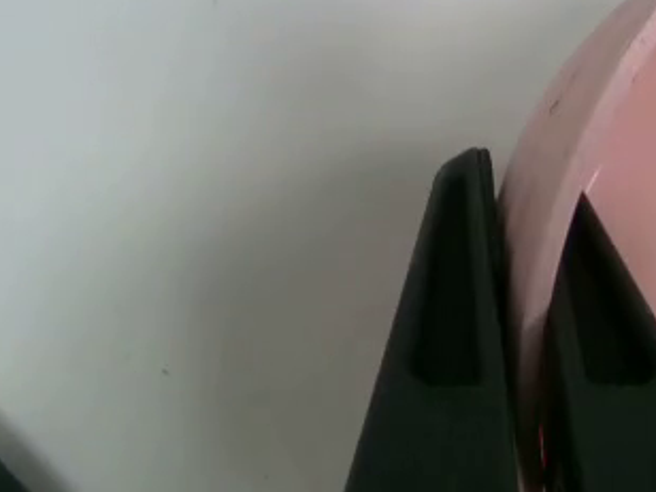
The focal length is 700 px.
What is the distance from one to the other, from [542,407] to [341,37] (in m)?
0.17

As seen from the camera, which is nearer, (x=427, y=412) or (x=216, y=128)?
(x=427, y=412)

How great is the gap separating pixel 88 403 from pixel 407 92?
0.12 metres

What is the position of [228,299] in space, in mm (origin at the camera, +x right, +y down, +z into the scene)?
(-25, 14, 195)

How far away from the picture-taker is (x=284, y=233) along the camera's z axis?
0.661ft

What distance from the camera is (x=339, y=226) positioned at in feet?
0.67

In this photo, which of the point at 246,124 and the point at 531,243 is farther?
the point at 246,124

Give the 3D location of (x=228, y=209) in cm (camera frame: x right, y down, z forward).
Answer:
(-2.7, -1.0, 20.2)

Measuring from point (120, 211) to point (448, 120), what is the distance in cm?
9.9

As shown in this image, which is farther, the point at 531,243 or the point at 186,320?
the point at 186,320

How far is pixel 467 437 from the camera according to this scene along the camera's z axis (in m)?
0.07

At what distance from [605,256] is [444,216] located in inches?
0.97

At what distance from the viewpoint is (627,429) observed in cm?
6.8

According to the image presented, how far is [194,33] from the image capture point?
0.708ft

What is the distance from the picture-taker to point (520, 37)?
0.22 metres

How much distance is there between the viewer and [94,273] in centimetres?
19.4

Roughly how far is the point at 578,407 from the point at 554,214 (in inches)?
0.93

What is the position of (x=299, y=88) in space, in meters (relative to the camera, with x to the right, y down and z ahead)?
(-0.008, -0.048, 0.214)

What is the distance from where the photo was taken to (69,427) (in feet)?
0.60

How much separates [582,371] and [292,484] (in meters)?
0.12

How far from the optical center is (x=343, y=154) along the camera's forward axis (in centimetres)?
21.0
